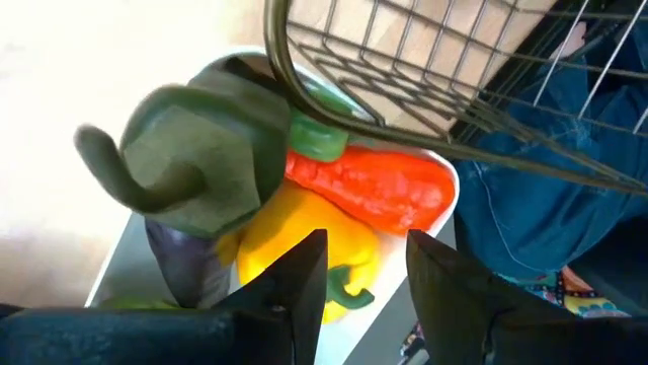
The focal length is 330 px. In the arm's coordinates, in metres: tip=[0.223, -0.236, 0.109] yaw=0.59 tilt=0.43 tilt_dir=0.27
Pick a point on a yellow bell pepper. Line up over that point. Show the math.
Yellow bell pepper: pixel (298, 212)
Going straight down, the gripper lands at: (297, 171)
Gap right in the image ≈ -0.003 m
Gap up in the image ≈ -0.019 m
Image right, in the arm's axes = (cos(yaw), sin(yaw)) = (cos(0.59), sin(0.59)) = (0.831, 0.556)
Image up, in the arm's axes = (-sin(yaw), cos(yaw)) = (-0.556, 0.831)
Move = gap right × image right + gap up × image up = -0.003 × (0.831, 0.556) + (-0.019) × (-0.556, 0.831) = (0.008, -0.017) m
Goal = tip + move = (0.223, -0.236) + (0.008, -0.017) = (0.231, -0.253) m
Distance to move = √(0.008² + (-0.017)²) = 0.019 m
Already lined up (within 0.02 m)? 0.019 < 0.02, so yes
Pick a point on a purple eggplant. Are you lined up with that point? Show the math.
Purple eggplant: pixel (196, 269)
Going straight down, the gripper lands at: (297, 171)
Gap right in the image ≈ -0.054 m
Gap up in the image ≈ -0.036 m
Image right, in the arm's axes = (cos(yaw), sin(yaw)) = (cos(0.59), sin(0.59)) = (0.831, 0.556)
Image up, in the arm's axes = (-sin(yaw), cos(yaw)) = (-0.556, 0.831)
Move = gap right × image right + gap up × image up = -0.054 × (0.831, 0.556) + (-0.036) × (-0.556, 0.831) = (-0.025, -0.060) m
Goal = tip + move = (0.223, -0.236) + (-0.025, -0.060) = (0.198, -0.296) m
Distance to move = √((-0.025)² + (-0.060)²) = 0.065 m
Lined up (within 0.02 m)? 0.065 ≥ 0.02, so no
